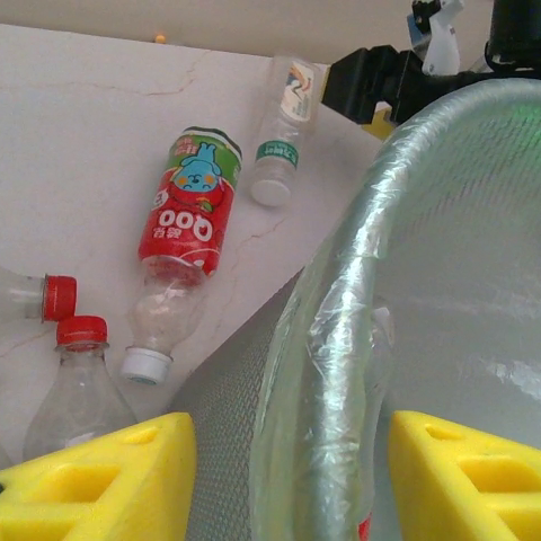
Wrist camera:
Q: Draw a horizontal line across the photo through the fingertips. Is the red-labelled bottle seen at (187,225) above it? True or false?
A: true
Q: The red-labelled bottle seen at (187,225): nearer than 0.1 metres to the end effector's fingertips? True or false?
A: false
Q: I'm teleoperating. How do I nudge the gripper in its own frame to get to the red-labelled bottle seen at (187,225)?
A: 0.072 metres left, 0.038 metres down and 0.231 metres forward
